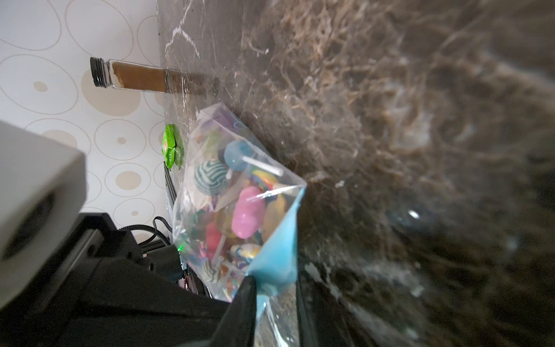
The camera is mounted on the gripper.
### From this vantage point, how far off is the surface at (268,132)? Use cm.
~10.8 centimeters.

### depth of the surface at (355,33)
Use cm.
~6.1 centimeters.

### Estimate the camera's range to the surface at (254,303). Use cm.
~8.5 centimeters.

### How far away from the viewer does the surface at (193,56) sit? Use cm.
~21.0 centimeters.

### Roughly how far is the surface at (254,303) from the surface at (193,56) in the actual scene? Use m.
~0.226 meters.

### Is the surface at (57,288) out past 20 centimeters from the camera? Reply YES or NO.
NO.

